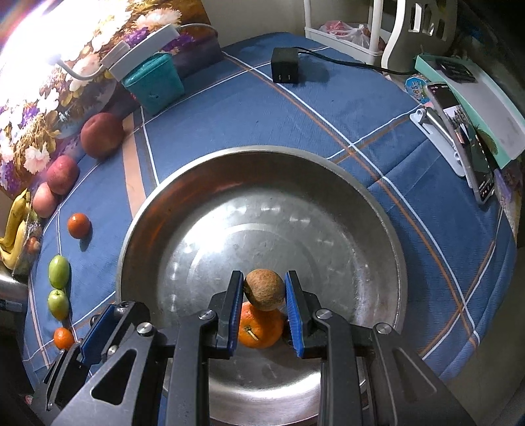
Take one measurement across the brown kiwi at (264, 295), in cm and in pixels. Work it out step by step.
Real size ≈ 2.5 cm
Opposite edges: (264, 268), (264, 311)
Size in the image = 311 - 268 = 43 px
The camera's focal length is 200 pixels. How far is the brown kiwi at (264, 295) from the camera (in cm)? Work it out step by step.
Depth = focal length · real size / size in the image = 200 · 2.5 / 43 = 11.6 cm
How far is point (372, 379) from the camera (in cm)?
5.0
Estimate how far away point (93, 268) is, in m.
0.183
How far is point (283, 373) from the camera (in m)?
0.128
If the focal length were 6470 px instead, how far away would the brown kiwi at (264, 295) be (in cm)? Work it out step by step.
Depth = focal length · real size / size in the image = 6470 · 2.5 / 43 = 376.2 cm
